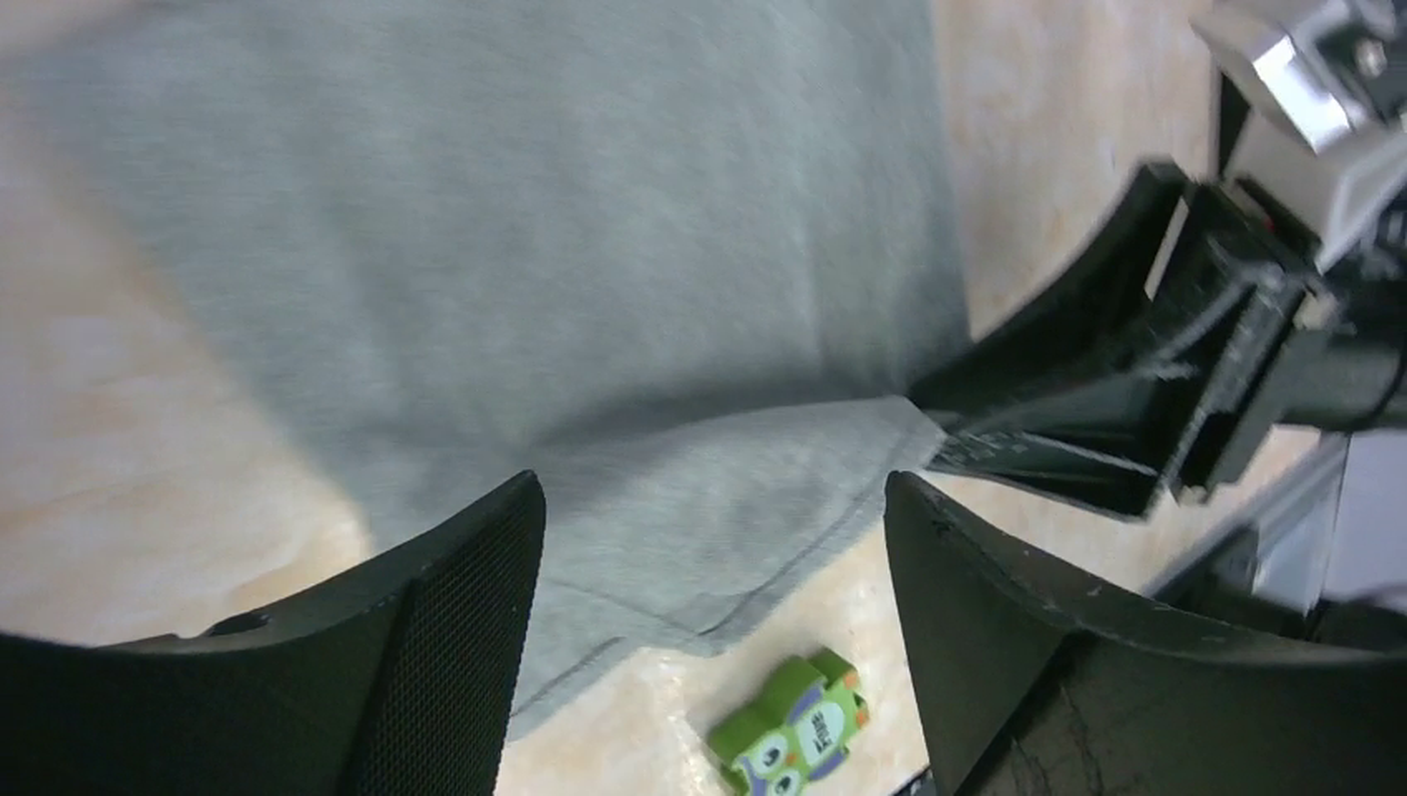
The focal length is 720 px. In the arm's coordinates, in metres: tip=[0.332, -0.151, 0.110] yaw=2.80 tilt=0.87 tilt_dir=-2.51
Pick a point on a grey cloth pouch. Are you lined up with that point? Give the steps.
Grey cloth pouch: pixel (550, 231)
Going straight down, the gripper lands at: (551, 413)
Gap right in the image ≈ 0.000 m
Gap up in the image ≈ 0.055 m
Image right, in the arm's axes = (cos(yaw), sin(yaw)) = (cos(2.80), sin(2.80)) = (-0.942, 0.335)
Image up, in the arm's axes = (-sin(yaw), cos(yaw)) = (-0.335, -0.942)
Move = gap right × image right + gap up × image up = 0.000 × (-0.942, 0.335) + 0.055 × (-0.335, -0.942) = (-0.018, -0.052) m
Goal = tip + move = (0.332, -0.151) + (-0.018, -0.052) = (0.314, -0.203) m
Distance to move = √((-0.018)² + (-0.052)²) = 0.055 m
Lined up (within 0.02 m)? 0.055 ≥ 0.02, so no
